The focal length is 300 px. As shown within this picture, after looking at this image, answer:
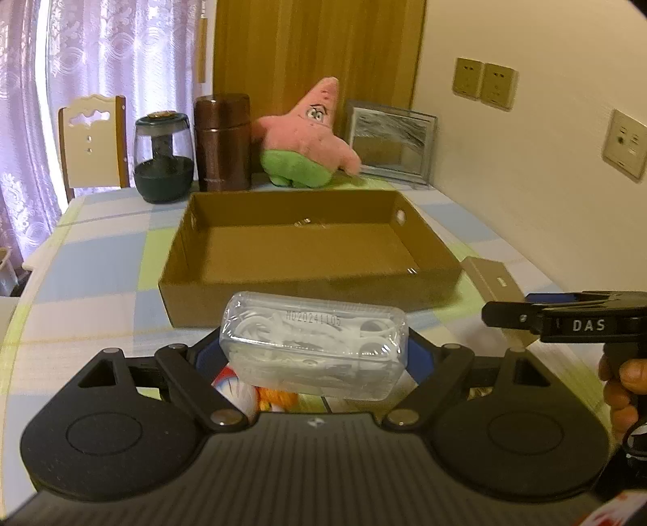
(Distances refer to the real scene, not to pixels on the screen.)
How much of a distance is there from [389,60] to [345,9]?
171 millimetres

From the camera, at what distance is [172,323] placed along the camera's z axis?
11.44 inches

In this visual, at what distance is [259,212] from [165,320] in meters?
0.23

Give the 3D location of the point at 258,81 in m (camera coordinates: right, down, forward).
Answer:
(-0.117, -0.362, 0.542)

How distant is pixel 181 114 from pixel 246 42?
0.648ft

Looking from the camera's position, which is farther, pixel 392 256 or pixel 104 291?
pixel 392 256

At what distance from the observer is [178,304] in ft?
0.90

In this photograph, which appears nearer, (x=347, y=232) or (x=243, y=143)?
(x=347, y=232)

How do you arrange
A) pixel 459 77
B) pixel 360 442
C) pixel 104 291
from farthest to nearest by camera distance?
pixel 459 77 → pixel 104 291 → pixel 360 442

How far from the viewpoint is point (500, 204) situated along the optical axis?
0.52 meters

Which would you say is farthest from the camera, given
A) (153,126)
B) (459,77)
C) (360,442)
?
(459,77)

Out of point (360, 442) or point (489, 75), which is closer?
point (360, 442)

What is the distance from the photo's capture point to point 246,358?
115 millimetres

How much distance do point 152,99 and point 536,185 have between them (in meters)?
1.48

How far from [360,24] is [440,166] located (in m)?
0.39

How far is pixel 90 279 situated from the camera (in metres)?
0.33

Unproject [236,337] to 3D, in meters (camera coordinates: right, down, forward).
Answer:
(-0.031, 0.032, 0.114)

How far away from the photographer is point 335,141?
0.57 m

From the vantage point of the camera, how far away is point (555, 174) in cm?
38.8

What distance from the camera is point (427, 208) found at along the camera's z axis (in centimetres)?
58.9

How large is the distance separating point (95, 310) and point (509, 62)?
790 millimetres

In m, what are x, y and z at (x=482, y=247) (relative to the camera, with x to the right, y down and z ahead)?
(0.305, -0.018, 0.490)

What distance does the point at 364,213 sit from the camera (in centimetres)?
49.9
